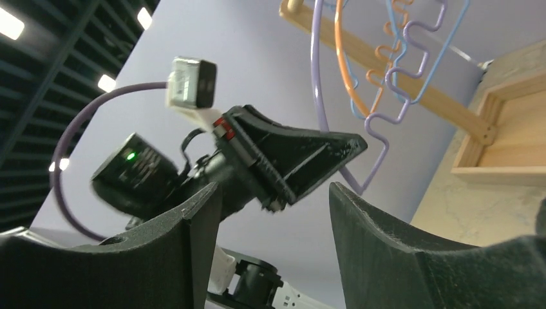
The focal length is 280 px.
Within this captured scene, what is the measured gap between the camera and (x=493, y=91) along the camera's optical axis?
0.666 metres

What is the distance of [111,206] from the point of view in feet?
0.810

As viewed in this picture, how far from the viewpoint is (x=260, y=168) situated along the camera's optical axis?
0.798 feet

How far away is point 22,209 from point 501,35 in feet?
11.280

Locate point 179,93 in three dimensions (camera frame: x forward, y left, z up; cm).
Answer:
(24.2, 8.6, 5.8)

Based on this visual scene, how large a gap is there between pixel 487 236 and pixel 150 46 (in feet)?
3.035

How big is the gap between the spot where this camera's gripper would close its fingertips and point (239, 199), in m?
0.120

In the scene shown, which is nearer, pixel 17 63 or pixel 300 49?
pixel 300 49

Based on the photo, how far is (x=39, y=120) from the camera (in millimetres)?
2112

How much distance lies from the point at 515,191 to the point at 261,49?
2.249 feet

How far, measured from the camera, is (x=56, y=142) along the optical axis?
2429 mm

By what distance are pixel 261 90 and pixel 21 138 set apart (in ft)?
7.301

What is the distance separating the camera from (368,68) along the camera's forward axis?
2.018 feet

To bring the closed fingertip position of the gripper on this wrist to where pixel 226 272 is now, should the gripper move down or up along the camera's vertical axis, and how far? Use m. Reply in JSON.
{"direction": "down", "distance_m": 0.172}

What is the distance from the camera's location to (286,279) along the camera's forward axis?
0.809 meters

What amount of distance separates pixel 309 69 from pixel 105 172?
26.66 inches

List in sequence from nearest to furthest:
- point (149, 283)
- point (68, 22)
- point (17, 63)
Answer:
point (149, 283)
point (17, 63)
point (68, 22)

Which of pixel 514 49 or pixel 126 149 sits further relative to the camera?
pixel 514 49

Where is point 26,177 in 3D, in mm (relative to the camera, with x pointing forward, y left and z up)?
(2310, 2105, -152)

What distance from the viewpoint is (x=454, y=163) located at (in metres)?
0.663

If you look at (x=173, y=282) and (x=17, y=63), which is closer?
(x=173, y=282)

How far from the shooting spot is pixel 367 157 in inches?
32.52

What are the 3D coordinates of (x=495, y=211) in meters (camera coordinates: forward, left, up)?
(0.565, -0.444, -0.107)

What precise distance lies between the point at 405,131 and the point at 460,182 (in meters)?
0.215

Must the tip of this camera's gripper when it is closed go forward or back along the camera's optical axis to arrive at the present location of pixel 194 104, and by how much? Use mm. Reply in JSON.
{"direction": "forward", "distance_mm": 92}

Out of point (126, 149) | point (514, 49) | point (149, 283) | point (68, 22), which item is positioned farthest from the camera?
point (68, 22)

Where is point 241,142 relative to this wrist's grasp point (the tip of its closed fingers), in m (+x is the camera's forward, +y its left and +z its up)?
(0.093, 0.031, 0.030)
